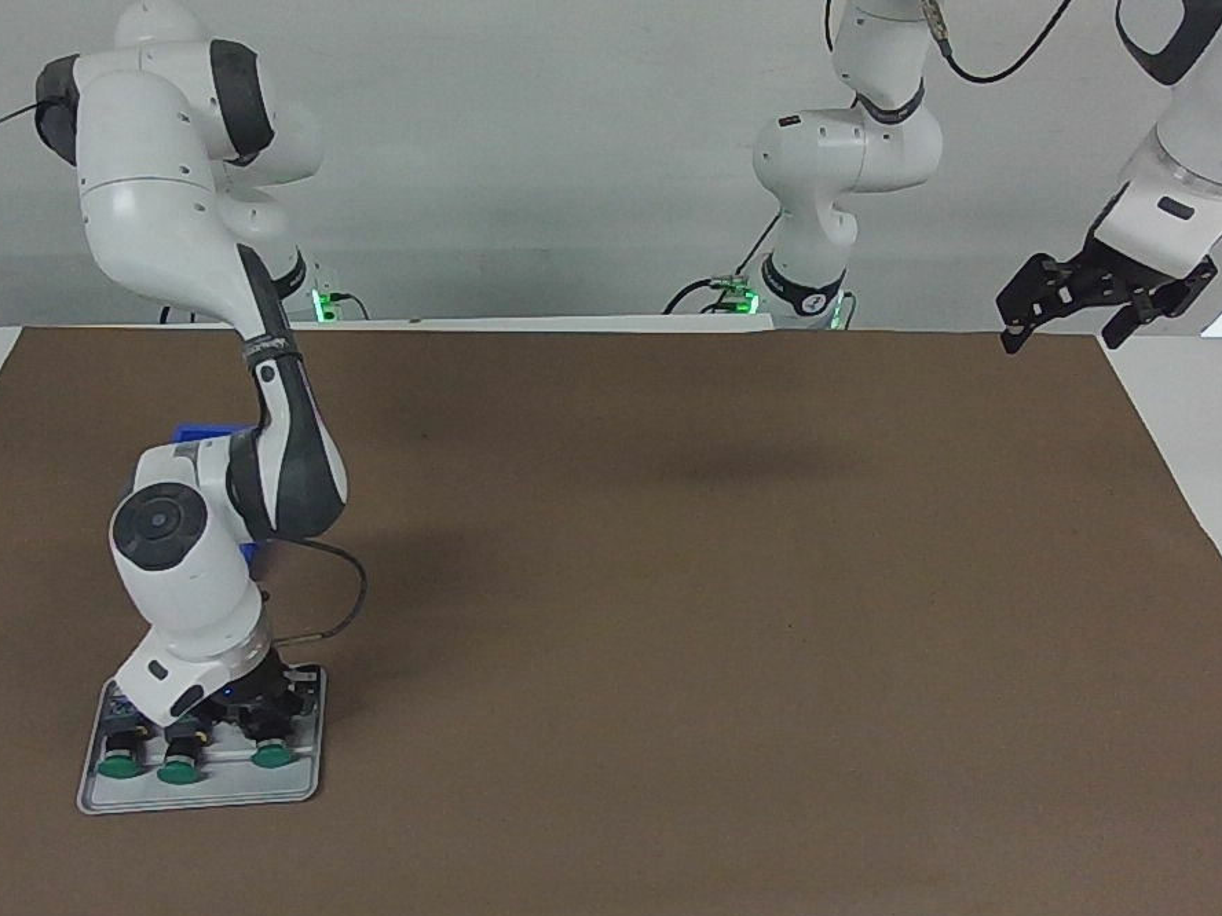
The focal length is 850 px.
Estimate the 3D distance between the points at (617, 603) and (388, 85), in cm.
112.3
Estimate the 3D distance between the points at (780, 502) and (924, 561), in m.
0.180
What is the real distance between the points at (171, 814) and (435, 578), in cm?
36.5
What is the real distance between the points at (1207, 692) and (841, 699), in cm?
41.5
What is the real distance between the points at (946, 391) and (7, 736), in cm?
123.2
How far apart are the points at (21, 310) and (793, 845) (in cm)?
197.1
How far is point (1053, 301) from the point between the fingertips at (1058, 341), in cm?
7.5
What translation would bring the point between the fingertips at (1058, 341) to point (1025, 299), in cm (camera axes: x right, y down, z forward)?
-7.1, -2.1, -7.2
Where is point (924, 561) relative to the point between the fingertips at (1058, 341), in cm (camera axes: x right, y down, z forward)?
0.4, 21.7, 26.7
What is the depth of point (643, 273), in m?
1.955
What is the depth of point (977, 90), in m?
1.627
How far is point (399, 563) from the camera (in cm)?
101.4
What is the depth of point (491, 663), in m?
0.940
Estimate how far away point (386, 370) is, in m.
1.200
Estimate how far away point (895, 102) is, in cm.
105.7
